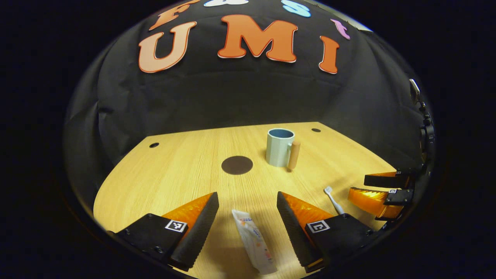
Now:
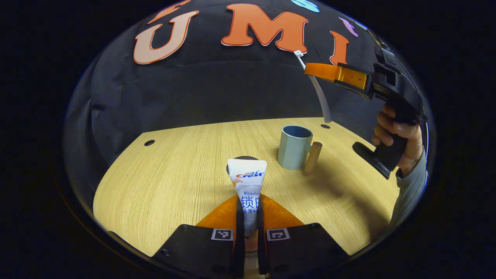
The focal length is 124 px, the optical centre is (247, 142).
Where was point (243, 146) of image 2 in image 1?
[237, 148]
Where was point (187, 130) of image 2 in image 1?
[188, 134]
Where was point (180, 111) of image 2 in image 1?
[182, 117]
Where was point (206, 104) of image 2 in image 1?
[205, 111]
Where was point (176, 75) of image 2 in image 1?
[178, 84]
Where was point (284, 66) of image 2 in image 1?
[274, 75]
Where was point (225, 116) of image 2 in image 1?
[222, 122]
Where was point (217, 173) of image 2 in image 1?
[213, 169]
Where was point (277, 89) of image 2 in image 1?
[269, 96]
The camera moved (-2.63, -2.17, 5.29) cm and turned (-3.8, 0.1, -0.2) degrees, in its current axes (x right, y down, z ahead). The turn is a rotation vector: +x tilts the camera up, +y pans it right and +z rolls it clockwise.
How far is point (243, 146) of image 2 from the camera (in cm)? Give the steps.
Match in image 1: (237, 148)
Lens distortion: small
With the camera's turn undone = (237, 148) rotated by (3.8, -0.1, 0.2) degrees = (237, 140)
Shift in x = 237 - 243 = -6 px, too small to triangulate
Estimated depth: about 40.3 cm
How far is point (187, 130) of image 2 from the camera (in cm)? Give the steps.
Match in image 1: (188, 134)
Lens distortion: too large to triangulate
Estimated depth: about 52.2 cm
